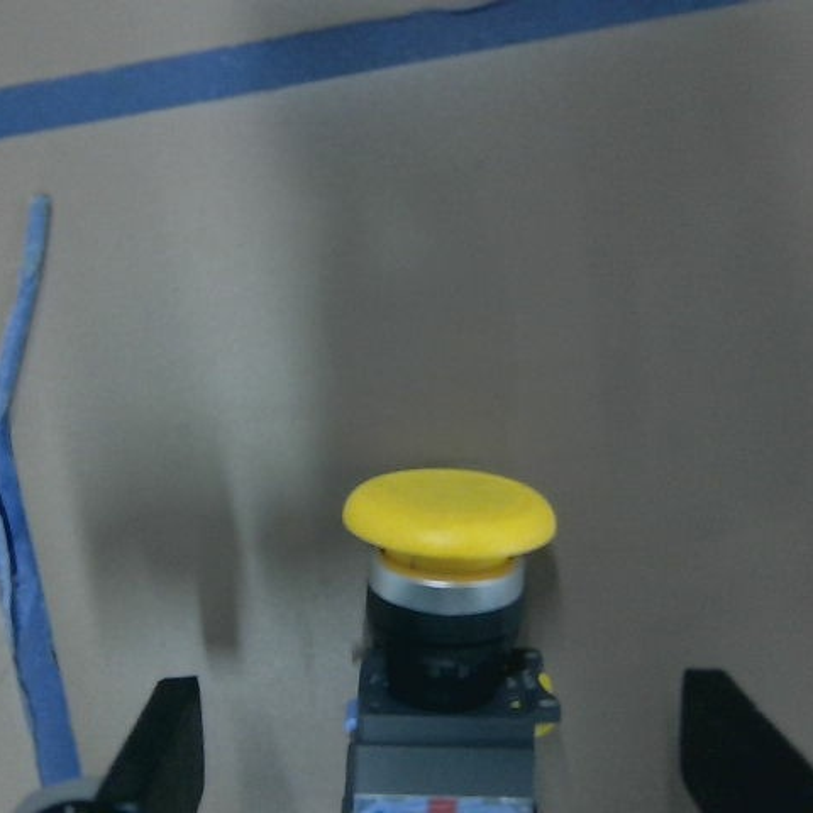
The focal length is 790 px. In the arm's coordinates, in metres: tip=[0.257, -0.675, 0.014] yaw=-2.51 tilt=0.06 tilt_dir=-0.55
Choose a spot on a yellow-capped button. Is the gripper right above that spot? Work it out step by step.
Yellow-capped button: pixel (464, 517)
Spot straight below the gripper: (434, 691)
Gap right in the image ≈ 0.005 m
Gap up in the image ≈ 0.040 m
Image right, in the arm's axes = (cos(yaw), sin(yaw)) = (cos(-2.51), sin(-2.51)) = (-0.807, -0.590)
Image up, in the arm's axes = (-sin(yaw), cos(yaw)) = (0.590, -0.807)
Move = gap right × image right + gap up × image up = 0.005 × (-0.807, -0.590) + 0.040 × (0.590, -0.807) = (0.020, -0.035) m
Goal = tip + move = (0.257, -0.675) + (0.020, -0.035) = (0.277, -0.710) m
Distance to move = √(0.020² + (-0.035)²) = 0.040 m
Lined up (within 0.02 m)? 0.040 ≥ 0.02, so no
